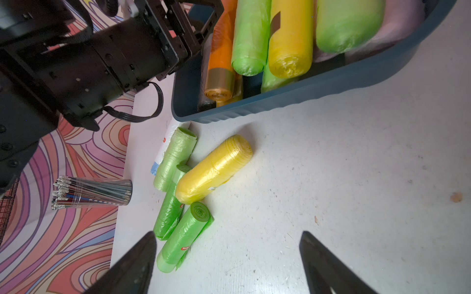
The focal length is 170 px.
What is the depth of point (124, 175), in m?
0.642
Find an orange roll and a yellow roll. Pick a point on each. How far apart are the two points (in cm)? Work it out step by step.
Orange roll: pixel (221, 74), depth ≈ 24.8 cm
Yellow roll: pixel (228, 158), depth ≈ 25.2 cm
Offset across the image ≈ 11.9 cm
Depth offset = 25.2 - 24.8 = 0.4 cm
Straight-line distance = √(offset across the image² + depth offset²) = √(11.9² + 0.4²) = 11.9 cm
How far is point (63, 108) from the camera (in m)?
0.158
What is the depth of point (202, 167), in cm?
27.8
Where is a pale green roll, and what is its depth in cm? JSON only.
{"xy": [349, 19], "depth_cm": 13.6}
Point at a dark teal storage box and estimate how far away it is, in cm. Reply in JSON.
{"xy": [336, 78], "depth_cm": 14.6}
